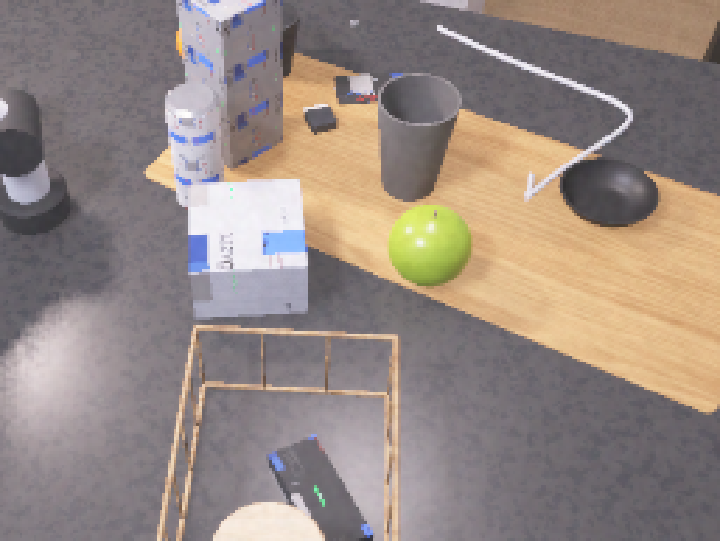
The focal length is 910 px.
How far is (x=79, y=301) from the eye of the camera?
2.903 ft

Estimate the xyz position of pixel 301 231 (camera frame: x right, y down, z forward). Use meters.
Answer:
(-0.057, -0.037, 0.870)

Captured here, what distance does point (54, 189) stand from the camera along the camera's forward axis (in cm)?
94.0

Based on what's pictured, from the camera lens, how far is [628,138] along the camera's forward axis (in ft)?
3.567

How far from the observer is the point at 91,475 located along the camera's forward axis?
756 mm

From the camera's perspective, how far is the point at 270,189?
0.906m

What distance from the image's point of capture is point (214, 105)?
88.9 centimetres

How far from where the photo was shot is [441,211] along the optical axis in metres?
0.888

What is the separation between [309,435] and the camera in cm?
79.7

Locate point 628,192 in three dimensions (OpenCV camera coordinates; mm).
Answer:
(283, -81, 1016)

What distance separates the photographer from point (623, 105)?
3.664 ft

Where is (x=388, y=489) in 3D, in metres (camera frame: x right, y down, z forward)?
(0.023, 0.184, 0.761)
